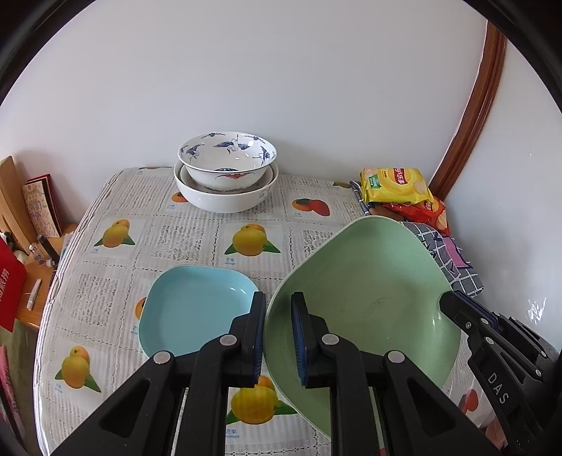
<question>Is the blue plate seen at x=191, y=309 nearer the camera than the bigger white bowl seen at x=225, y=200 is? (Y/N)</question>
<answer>Y</answer>
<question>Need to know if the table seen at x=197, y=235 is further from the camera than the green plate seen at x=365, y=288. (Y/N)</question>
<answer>Y</answer>
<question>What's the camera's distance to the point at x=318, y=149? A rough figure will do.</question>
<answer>0.49 m</answer>
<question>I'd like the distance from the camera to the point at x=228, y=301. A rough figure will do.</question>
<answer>0.27 m</answer>
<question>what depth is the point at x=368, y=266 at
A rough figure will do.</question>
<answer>0.15 m</answer>
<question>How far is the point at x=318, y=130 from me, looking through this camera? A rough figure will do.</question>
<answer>0.45 m</answer>
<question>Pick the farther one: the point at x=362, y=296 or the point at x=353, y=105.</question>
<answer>the point at x=353, y=105</answer>
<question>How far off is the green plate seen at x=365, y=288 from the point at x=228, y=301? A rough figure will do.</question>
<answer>0.18 m</answer>
